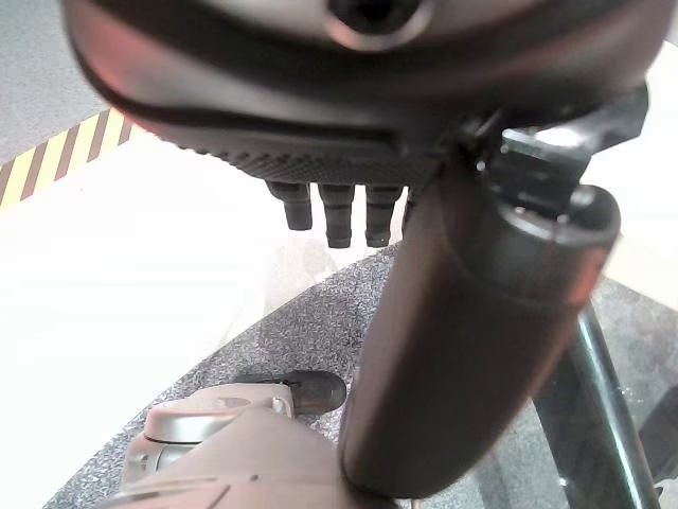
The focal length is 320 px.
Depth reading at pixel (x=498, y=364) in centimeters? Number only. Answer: 7.4
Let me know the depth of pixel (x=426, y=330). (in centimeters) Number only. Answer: 7.6
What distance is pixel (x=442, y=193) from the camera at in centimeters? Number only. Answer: 7.0
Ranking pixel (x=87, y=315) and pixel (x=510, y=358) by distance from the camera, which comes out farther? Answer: pixel (x=87, y=315)
